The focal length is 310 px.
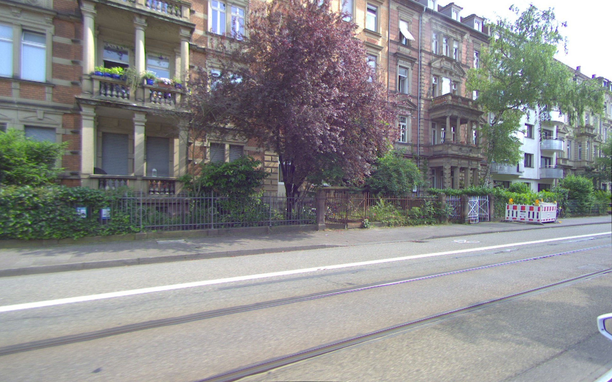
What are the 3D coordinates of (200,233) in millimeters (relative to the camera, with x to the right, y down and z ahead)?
(-3486, 1251, 10149)

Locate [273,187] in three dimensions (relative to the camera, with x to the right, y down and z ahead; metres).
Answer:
(-2.01, -0.29, 18.11)

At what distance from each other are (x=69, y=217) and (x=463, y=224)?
610 inches

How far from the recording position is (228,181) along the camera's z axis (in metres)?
10.4

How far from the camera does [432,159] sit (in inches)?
948

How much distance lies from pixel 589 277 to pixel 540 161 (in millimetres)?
33420

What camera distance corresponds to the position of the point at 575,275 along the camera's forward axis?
632 centimetres

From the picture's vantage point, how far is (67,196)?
328 inches

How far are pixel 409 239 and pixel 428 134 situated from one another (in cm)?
1596

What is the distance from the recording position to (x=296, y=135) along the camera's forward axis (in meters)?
10.6

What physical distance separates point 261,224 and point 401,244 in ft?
15.9

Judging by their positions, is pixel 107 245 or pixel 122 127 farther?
pixel 122 127

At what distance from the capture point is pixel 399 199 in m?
17.8

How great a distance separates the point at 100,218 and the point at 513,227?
1742 cm

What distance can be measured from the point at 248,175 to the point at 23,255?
606 cm

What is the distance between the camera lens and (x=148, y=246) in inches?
317

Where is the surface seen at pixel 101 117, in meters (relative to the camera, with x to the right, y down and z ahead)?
(-9.01, -3.17, 13.67)

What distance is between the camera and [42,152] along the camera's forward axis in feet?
32.9

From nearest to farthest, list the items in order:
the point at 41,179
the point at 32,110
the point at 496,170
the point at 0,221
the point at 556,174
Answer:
the point at 0,221 < the point at 41,179 < the point at 32,110 < the point at 496,170 < the point at 556,174

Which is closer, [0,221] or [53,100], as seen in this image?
[0,221]

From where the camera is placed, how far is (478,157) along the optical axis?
2498cm

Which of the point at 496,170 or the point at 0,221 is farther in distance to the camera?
the point at 496,170

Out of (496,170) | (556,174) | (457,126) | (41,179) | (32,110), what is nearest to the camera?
(41,179)
